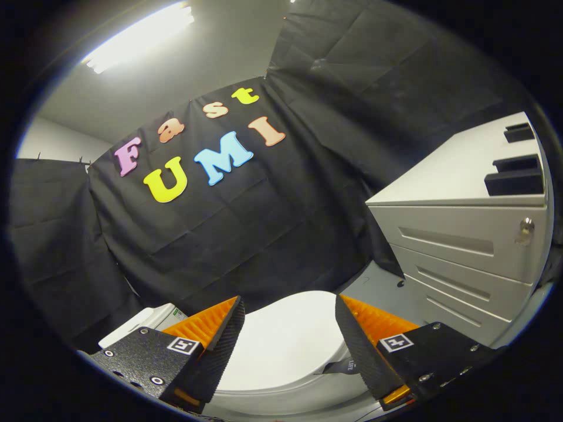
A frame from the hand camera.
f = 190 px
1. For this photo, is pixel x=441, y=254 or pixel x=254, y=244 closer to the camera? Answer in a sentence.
In the depth comparison of pixel x=441, y=254 and pixel x=254, y=244, the closer one is pixel x=441, y=254.
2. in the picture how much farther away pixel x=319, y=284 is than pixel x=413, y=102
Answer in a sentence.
The front-to-back separation from pixel x=413, y=102 back to pixel x=319, y=284 is 56.5 cm.
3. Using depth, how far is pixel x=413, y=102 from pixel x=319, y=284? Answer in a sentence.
The Euclidean distance from pixel x=413, y=102 to pixel x=319, y=284 measures 127.4 cm.
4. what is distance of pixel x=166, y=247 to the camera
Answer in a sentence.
Pixel x=166, y=247 is at a depth of 105.0 cm.
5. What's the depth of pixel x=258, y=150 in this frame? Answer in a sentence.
Pixel x=258, y=150 appears at a camera distance of 126.8 cm.
